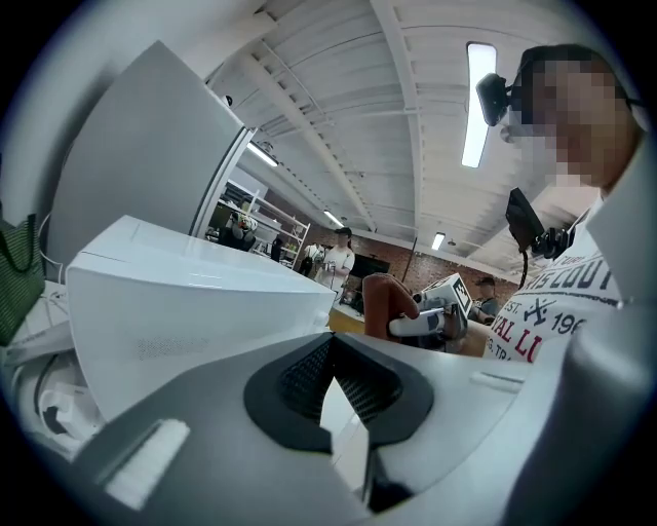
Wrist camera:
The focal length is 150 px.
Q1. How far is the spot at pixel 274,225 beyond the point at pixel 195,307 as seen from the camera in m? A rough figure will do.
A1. Approximately 3.8 metres.

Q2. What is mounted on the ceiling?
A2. Long, bright lights

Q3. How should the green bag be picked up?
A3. Grip its top edge gently and lift

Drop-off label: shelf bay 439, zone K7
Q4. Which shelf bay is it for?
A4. Bay 439

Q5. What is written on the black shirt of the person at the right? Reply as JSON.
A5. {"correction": "The shirt is white, not black", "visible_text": "partly cut off, includes the number 196"}

